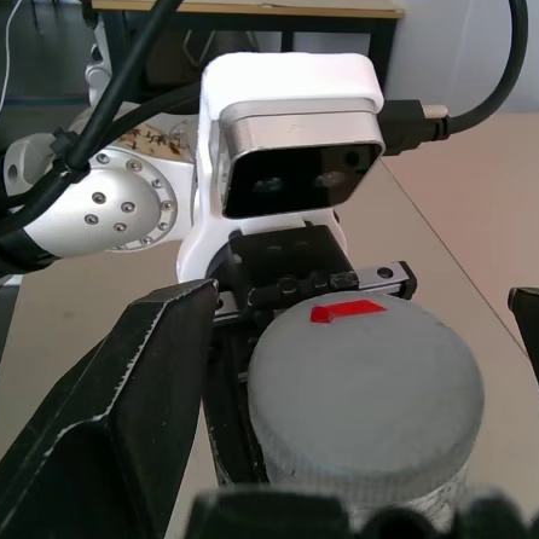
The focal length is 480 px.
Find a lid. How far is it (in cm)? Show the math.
Location: (365, 382)
Edge pixels: (249, 368), (475, 439)
Size in pixels = √((475 − 249)² + (439 − 368)²) = 237 px
Actual size ≈ 4.6 cm
Distance from the camera = focal length × actual size ÷ size in pixels = 480 × 4.6 ÷ 237 = 9.3 cm
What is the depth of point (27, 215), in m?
0.167
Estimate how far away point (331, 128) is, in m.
0.116
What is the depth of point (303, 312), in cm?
11.2
